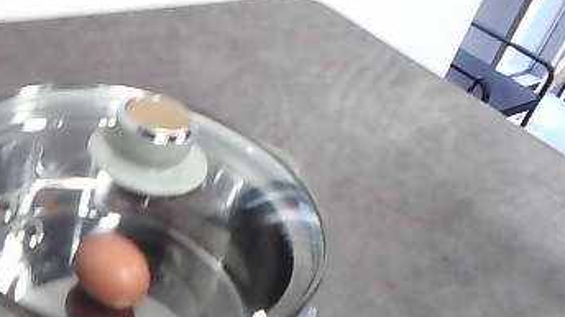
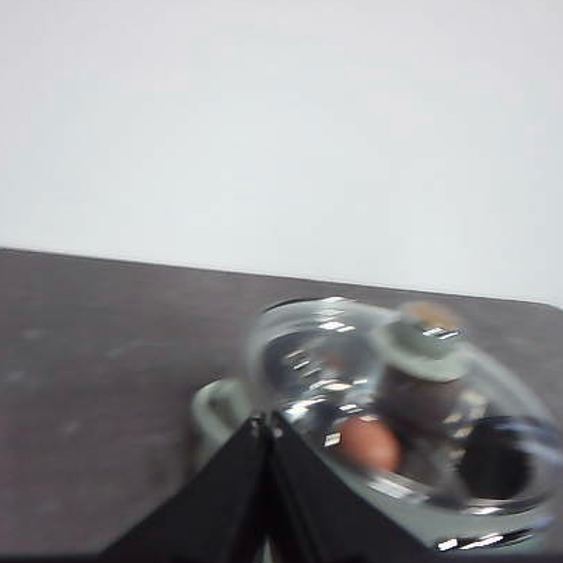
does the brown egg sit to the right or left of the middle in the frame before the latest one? left
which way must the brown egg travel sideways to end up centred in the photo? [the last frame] left
